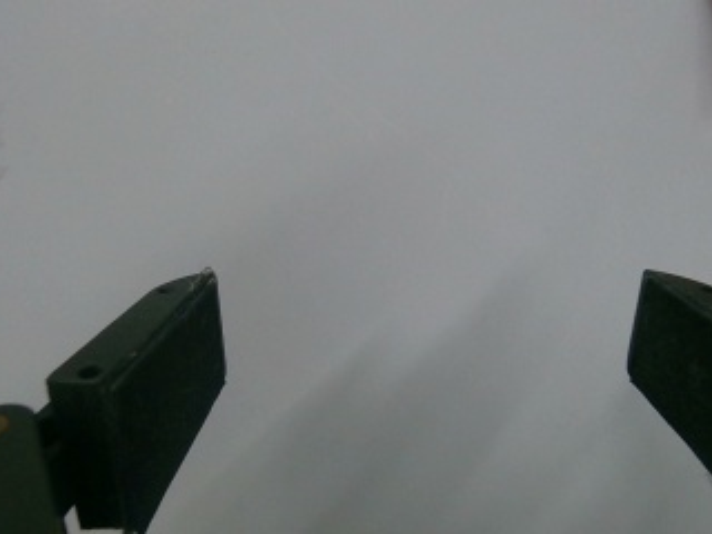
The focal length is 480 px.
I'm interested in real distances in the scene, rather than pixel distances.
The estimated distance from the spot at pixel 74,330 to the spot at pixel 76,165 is 76 millimeters.
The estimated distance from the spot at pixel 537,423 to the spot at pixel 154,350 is 99 millimeters.
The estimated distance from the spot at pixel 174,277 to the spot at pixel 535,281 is 118 millimeters.
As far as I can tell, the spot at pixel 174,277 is 166 millimeters from the camera.
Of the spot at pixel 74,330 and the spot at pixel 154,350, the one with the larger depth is the spot at pixel 74,330.
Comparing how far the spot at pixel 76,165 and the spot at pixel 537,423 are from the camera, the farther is the spot at pixel 76,165.
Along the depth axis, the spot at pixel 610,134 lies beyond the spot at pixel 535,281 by 24 millimeters.
